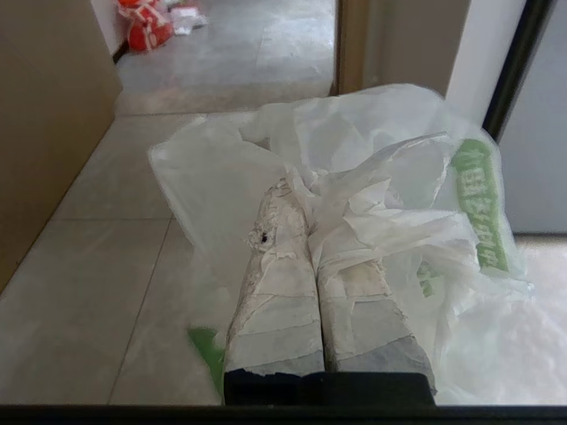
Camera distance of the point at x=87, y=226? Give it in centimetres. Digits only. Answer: 114.4
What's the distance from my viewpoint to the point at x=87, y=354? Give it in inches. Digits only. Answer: 33.5
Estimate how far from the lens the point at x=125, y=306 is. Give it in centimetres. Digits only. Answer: 93.7
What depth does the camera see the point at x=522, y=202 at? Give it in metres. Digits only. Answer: 0.937
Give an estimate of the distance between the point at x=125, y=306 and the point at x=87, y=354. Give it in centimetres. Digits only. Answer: 13.6
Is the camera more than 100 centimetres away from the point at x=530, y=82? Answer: No.
